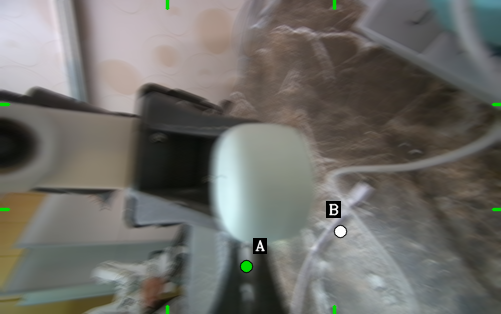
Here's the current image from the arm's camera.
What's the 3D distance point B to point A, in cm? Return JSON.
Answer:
{"value_cm": 14.7}
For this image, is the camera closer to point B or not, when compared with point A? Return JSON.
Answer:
{"value": false}
